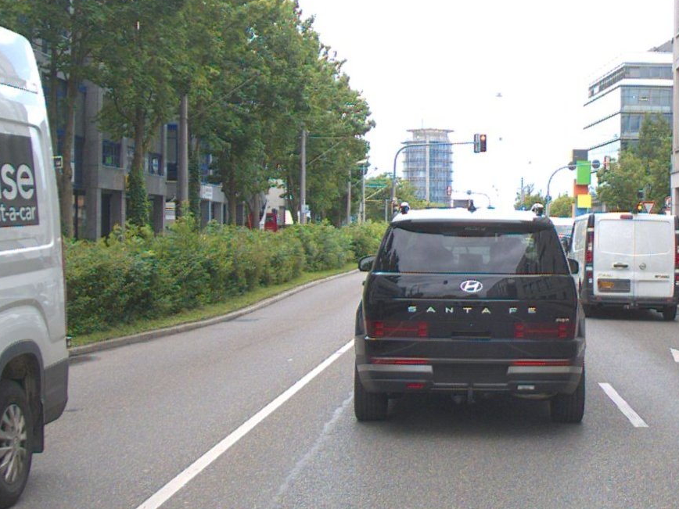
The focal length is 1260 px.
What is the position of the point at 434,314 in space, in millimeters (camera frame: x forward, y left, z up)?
(9174, -688, -417)

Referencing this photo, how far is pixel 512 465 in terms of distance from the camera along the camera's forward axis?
29.0 feet

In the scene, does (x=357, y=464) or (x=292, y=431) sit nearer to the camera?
(x=357, y=464)

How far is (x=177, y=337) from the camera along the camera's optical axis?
20.6 m

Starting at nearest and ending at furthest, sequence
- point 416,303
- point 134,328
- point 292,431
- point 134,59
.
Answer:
point 416,303 < point 292,431 < point 134,328 < point 134,59

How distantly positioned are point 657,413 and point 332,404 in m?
2.92

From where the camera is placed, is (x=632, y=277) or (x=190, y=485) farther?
(x=632, y=277)

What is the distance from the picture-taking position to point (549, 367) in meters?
9.18

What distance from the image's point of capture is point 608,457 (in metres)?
8.76

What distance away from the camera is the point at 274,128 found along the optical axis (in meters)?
60.6

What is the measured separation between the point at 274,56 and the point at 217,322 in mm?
36411

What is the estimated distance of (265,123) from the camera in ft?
210

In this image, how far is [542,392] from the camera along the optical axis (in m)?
9.23

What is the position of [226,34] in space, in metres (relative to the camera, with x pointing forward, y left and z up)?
(50.71, 4.42, 8.32)

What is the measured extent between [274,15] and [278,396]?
4616 centimetres

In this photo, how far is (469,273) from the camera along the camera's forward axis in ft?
30.2

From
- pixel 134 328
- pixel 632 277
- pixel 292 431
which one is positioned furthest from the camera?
pixel 632 277

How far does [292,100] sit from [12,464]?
170 feet

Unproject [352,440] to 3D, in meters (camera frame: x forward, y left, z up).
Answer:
(9.61, -0.10, -1.34)

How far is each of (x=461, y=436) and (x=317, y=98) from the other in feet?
200

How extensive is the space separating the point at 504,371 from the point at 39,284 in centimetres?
335

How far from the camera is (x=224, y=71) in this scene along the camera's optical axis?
52276mm
